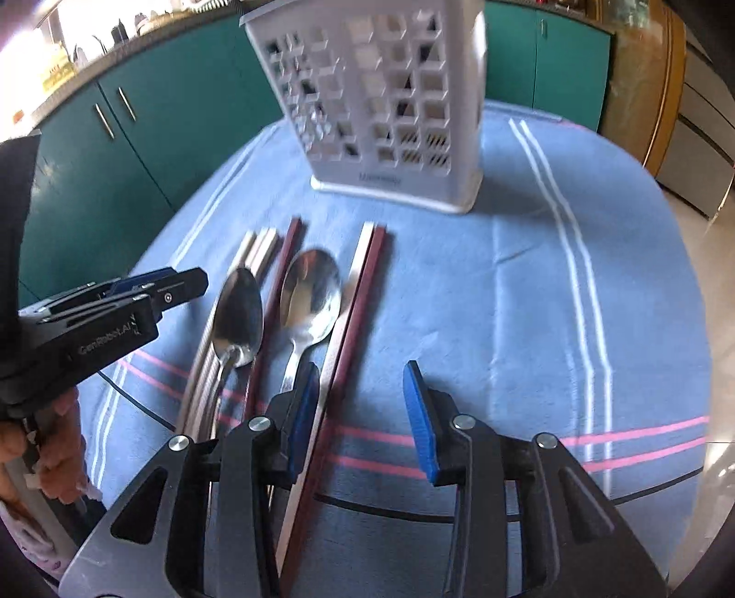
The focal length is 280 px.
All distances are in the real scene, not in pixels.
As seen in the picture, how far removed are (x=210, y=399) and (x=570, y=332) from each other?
0.675 feet

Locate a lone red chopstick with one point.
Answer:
(280, 276)

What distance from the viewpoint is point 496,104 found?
266 mm

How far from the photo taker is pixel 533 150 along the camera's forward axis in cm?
21.2

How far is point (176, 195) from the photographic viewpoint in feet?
1.79

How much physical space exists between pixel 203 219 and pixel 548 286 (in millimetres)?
294

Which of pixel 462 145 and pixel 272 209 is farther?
pixel 272 209

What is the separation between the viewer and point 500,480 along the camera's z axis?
0.05 meters

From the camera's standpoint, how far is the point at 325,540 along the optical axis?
93 millimetres

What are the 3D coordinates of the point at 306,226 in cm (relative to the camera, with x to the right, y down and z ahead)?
(-4.3, -5.4, 20.4)

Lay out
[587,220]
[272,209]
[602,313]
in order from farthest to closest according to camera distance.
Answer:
[272,209]
[587,220]
[602,313]

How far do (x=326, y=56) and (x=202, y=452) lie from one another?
0.19m

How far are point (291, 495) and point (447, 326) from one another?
0.379 feet

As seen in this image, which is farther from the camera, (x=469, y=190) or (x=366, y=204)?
(x=366, y=204)

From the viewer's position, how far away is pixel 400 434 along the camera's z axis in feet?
0.39

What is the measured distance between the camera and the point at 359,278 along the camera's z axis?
0.541 feet

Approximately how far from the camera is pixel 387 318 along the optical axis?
0.497ft

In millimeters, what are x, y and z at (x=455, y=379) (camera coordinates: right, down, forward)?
(44, 39, 127)
